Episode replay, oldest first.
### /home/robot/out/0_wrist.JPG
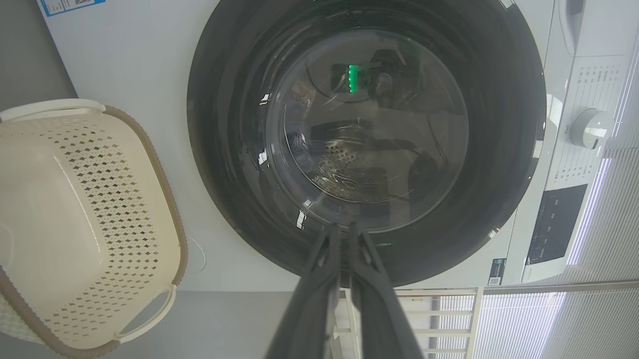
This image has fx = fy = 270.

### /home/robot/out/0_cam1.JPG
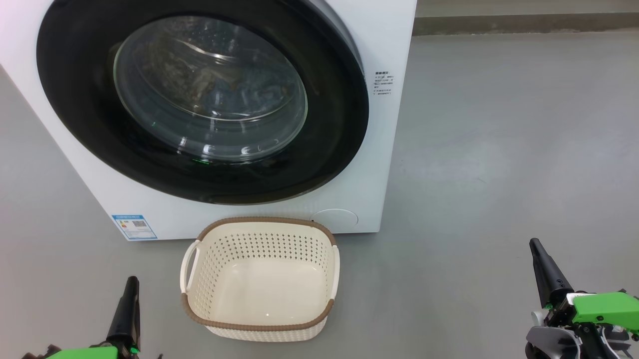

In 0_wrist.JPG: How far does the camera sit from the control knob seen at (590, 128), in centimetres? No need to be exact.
About 40cm.

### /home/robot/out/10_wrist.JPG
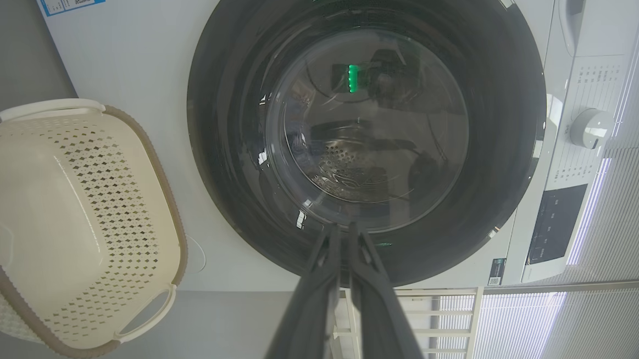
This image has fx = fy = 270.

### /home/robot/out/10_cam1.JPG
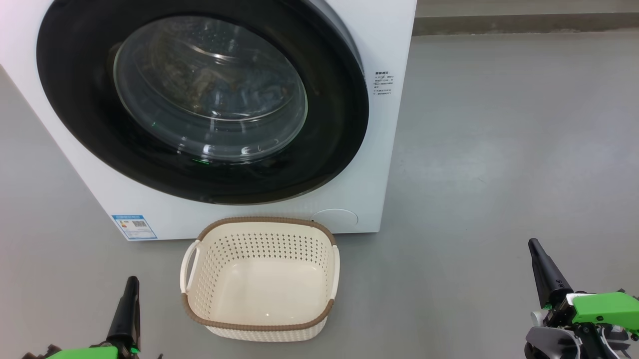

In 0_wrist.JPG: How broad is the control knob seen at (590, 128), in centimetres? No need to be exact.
About 6cm.

